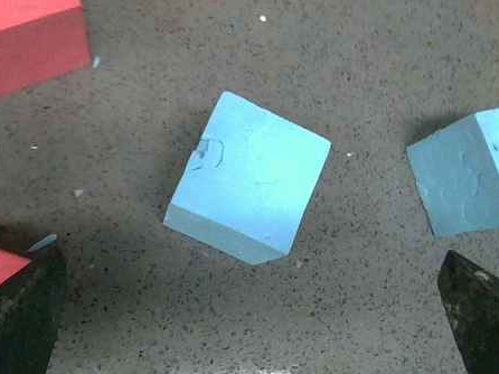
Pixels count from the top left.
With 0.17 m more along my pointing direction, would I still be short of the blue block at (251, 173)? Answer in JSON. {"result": false}
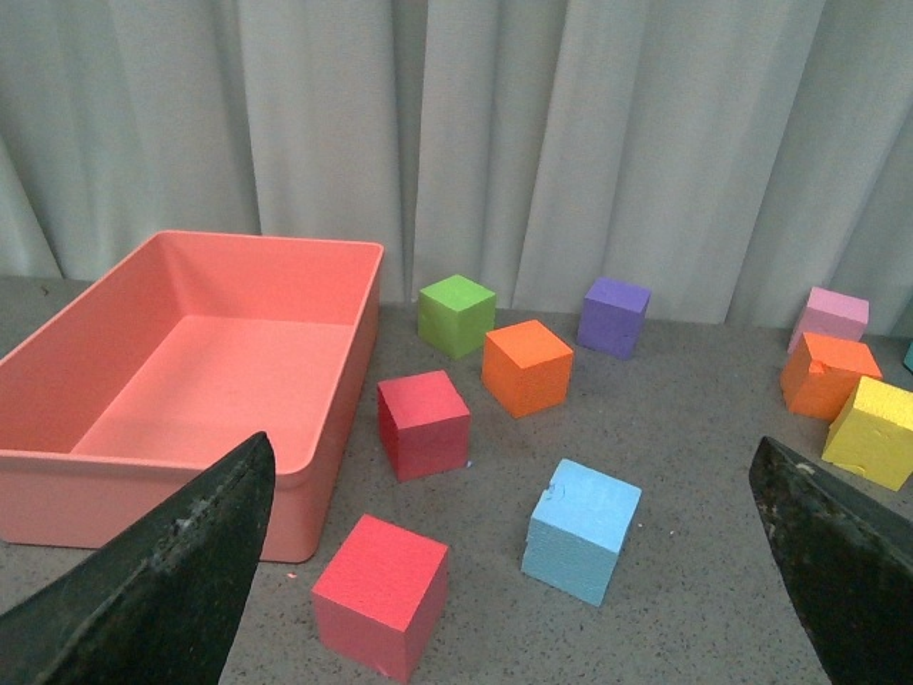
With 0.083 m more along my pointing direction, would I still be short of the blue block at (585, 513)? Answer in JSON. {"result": true}
